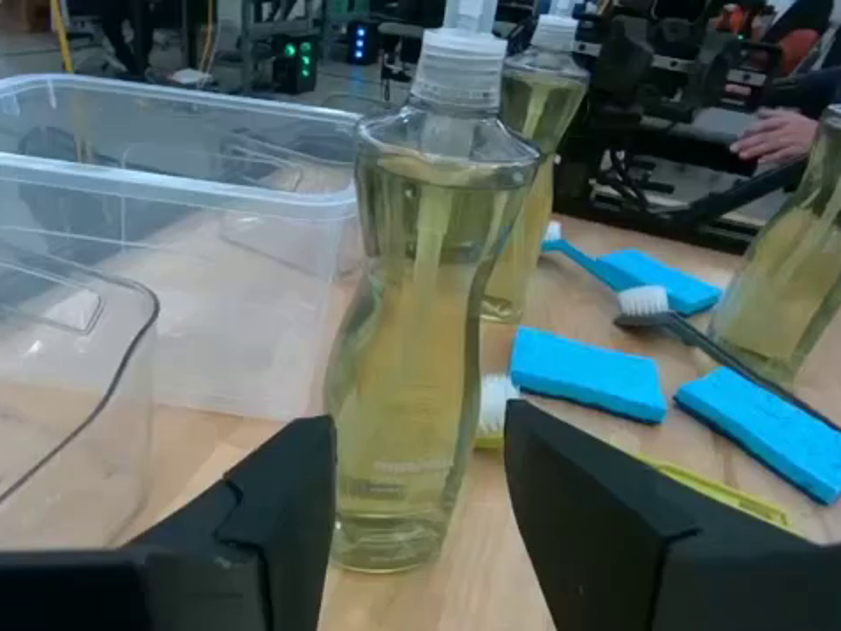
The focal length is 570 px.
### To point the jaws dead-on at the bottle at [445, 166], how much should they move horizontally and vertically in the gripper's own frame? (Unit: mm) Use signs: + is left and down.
-15, -41

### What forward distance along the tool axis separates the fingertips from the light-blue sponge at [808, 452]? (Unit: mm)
208

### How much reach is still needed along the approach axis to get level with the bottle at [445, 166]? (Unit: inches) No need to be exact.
3

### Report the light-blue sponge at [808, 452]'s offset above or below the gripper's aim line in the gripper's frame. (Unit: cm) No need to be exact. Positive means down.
14

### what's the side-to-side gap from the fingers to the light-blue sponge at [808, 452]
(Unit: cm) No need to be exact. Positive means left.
-27

